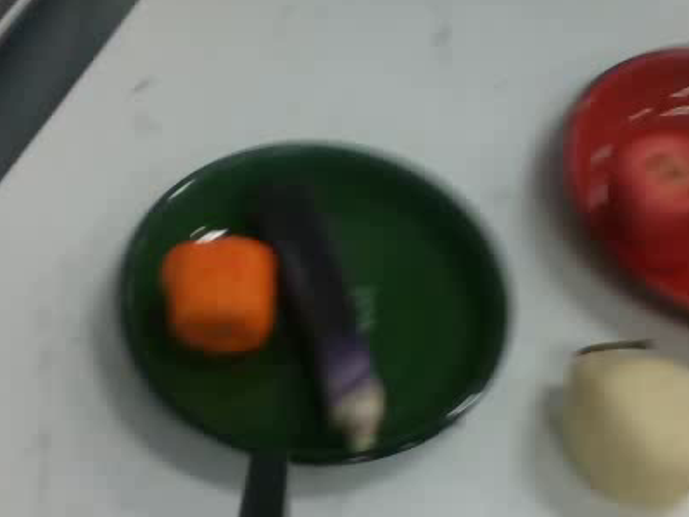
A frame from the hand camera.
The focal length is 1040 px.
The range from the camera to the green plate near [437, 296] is 60.8 centimetres.
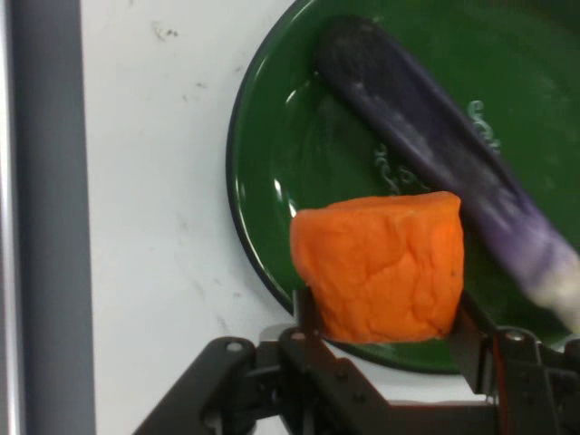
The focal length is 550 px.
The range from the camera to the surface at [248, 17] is 34.1 centimetres.
